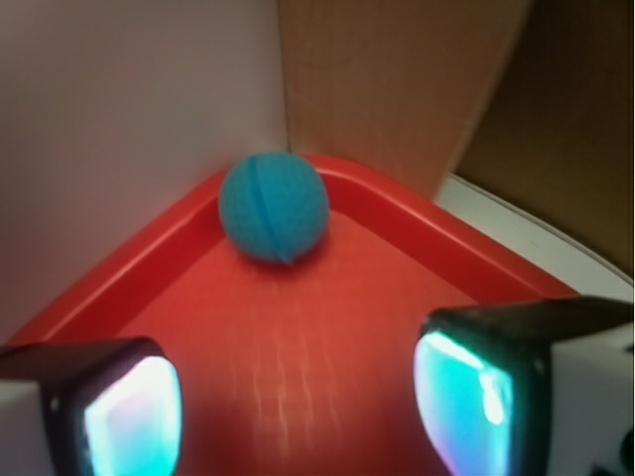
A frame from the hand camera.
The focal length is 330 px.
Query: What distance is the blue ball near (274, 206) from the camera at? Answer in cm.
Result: 13.3 centimetres
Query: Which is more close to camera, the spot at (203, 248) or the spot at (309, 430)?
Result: the spot at (309, 430)
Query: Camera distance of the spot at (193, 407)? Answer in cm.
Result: 12.4 centimetres
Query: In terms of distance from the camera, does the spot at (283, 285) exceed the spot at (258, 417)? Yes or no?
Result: yes
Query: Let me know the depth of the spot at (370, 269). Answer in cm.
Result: 15.7 centimetres
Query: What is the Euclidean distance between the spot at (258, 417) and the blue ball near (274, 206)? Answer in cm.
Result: 8.2 centimetres
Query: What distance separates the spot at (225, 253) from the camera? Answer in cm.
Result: 16.4 centimetres
